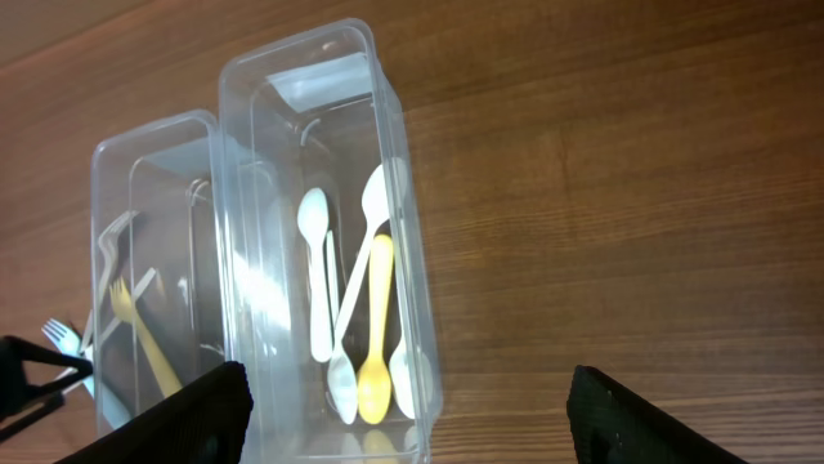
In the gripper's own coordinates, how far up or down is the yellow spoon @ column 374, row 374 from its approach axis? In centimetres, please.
down by 18.4 cm
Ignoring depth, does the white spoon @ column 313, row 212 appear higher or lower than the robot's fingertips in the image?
higher
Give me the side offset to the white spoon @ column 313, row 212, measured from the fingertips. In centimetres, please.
left by 9.0 cm
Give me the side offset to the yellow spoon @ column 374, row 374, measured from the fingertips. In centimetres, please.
left by 3.0 cm
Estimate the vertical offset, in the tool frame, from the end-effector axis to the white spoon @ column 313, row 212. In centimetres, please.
down by 7.5 cm
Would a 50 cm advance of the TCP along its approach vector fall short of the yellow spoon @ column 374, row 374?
no
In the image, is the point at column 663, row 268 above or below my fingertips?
above
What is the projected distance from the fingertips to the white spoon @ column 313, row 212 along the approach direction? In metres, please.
0.289 m
